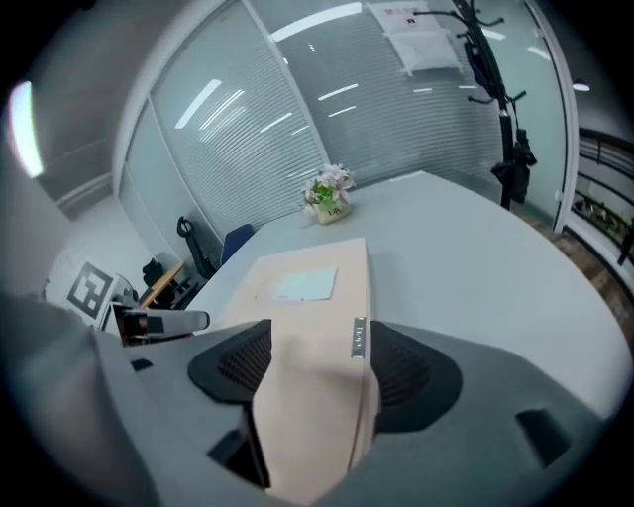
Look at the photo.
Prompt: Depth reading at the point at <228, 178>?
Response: Measured from the camera, the point at <228, 178> is 85 cm away.

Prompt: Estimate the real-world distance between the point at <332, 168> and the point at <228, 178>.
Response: From the point at <332, 168> to the point at <228, 178> it is 82 cm.

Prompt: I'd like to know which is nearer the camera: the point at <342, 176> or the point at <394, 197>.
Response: From the camera's viewpoint, the closer of the point at <342, 176> and the point at <394, 197> is the point at <342, 176>.

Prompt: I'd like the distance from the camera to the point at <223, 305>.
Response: From where the picture was taken, the point at <223, 305> is about 36 cm away.

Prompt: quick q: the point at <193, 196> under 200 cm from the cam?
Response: Yep.

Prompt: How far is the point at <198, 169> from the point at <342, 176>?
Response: The real-world distance between the point at <198, 169> and the point at <342, 176> is approximately 111 cm.

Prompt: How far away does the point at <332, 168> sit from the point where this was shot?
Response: The distance between the camera and the point at <332, 168> comes out to 39 cm.

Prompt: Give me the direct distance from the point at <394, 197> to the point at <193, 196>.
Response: Straight-line distance, the point at <394, 197> to the point at <193, 196>: 140 cm.

